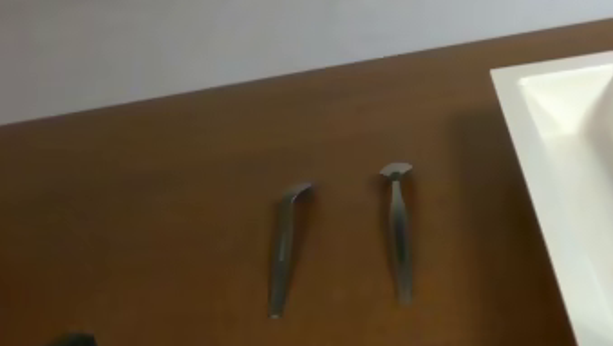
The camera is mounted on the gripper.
How much farther than point (x=134, y=294) is point (x=24, y=37) from the camera? A rough figure will do.
About 10 inches
Of the two, point (x=358, y=69) and point (x=447, y=325), which one is farther back?
Point (x=358, y=69)
Quick check: how far is point (x=447, y=325) from point (x=140, y=66)? A rough figure will do.
About 19 inches
How far from the camera would you say point (x=87, y=301) is? A rough figure will do.
About 16 inches
please estimate depth for point (x=449, y=265)
A rough figure will do.
About 13 inches
Tell me the distance from the viewpoint to point (x=140, y=66). A rough figure will do.
About 26 inches
